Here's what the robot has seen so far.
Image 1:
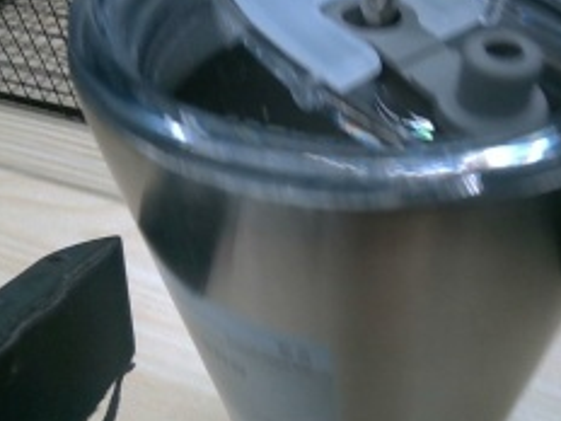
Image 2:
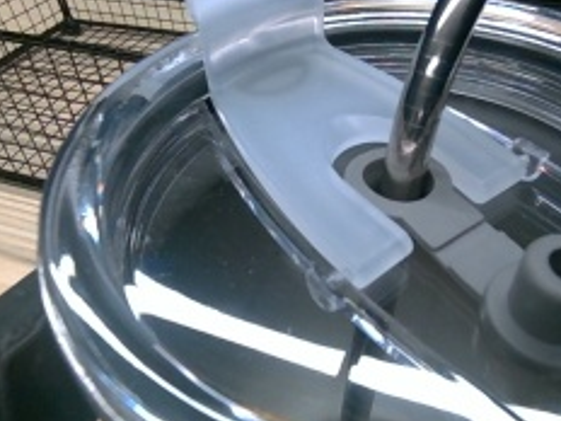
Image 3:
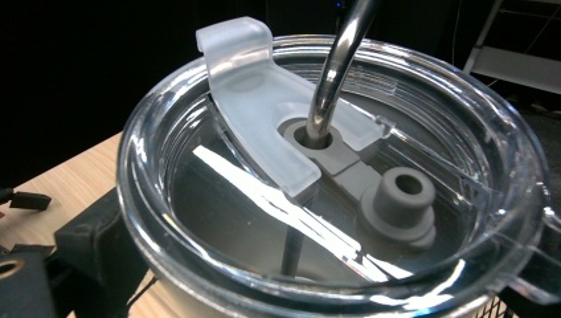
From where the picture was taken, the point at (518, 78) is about 152.5 cm away.
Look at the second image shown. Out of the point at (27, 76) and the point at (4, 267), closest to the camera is the point at (4, 267).
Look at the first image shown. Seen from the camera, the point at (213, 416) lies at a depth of 20.1 cm.
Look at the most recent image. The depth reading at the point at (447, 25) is 146.5 cm.
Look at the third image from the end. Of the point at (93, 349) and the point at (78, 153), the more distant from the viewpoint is the point at (78, 153).
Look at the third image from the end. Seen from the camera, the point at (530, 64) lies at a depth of 6.1 cm.
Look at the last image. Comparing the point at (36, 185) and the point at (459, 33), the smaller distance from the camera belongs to the point at (36, 185).
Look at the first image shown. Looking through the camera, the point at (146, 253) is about 26.0 cm away.
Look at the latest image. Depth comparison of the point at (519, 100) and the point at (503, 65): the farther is the point at (519, 100).
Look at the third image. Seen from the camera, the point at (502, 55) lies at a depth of 150.2 cm.
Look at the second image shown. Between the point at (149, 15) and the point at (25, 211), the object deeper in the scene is the point at (149, 15).
